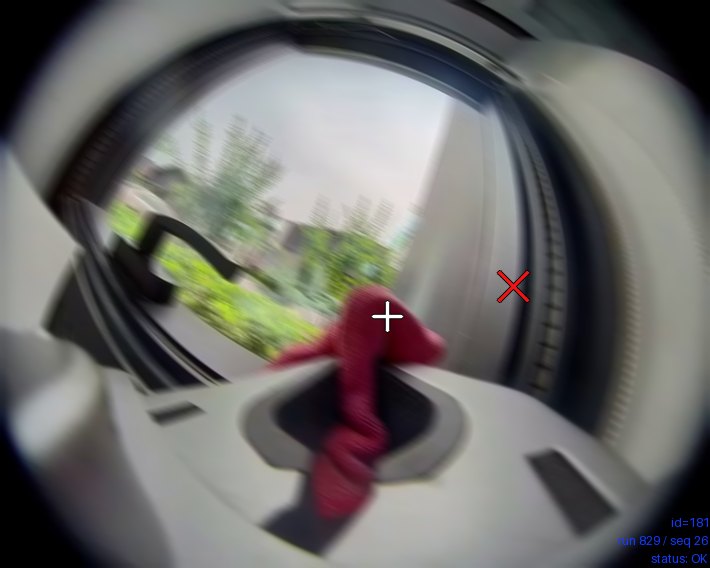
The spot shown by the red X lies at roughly 0.116 m from the camera.
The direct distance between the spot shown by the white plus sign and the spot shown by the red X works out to 0.126 m.
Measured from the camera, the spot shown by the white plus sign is 0.080 m away.
